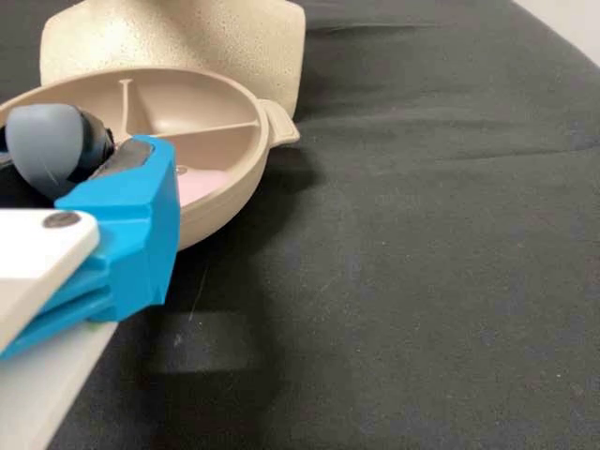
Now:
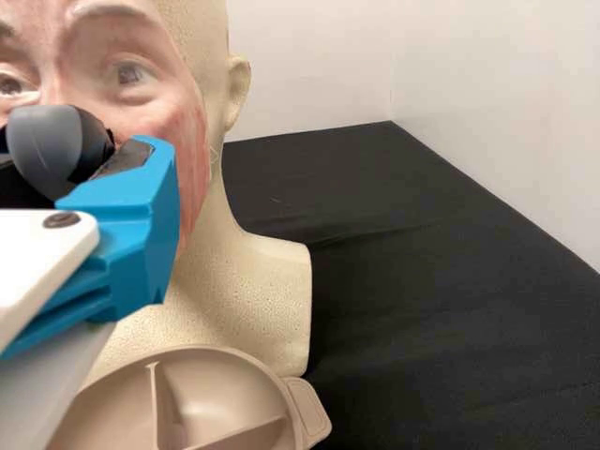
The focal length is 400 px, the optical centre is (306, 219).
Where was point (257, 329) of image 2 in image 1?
[244, 69]
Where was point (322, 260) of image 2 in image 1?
[321, 44]
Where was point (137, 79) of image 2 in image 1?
out of view
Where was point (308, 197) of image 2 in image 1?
out of view
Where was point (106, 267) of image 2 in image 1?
on the gripper
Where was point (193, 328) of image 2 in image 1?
[177, 56]
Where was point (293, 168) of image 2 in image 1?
out of view
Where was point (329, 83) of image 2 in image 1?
out of view
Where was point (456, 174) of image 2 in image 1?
out of view
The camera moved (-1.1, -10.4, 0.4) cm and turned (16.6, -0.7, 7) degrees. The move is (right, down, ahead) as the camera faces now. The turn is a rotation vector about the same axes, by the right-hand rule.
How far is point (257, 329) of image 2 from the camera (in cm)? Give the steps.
Match in image 1: (244, 69)
Lens distortion: small
Corrected for the turn = (244, 69) rotated by (-16.6, 0.7, -7) degrees = (243, 199)
Shift in y = 199 - 329 = -130 px
Pixels from centre = 199 - 219 = -20 px
Depth = (focal length * move down - pixels from centre * move ahead) / shift = (400 * (-10.4) - (-20) * 0.4) / (-130) = (-4160 - (-8)) / (-130) = -4152 / (-130) = 31.9 cm
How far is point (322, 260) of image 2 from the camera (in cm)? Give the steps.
Match in image 1: (321, 44)
Lens distortion: small
Corrected for the turn = (321, 44) rotated by (-16.6, 0.7, -7) degrees = (312, 169)
Shift in y = 169 - 260 = -91 px
Pixels from centre = 169 - 219 = -50 px
Depth = (focal length * move down - pixels from centre * move ahead) / shift = (400 * (-10.4) - (-50) * 0.4) / (-91) = (-4160 - (-20)) / (-91) = -4140 / (-91) = 45.5 cm
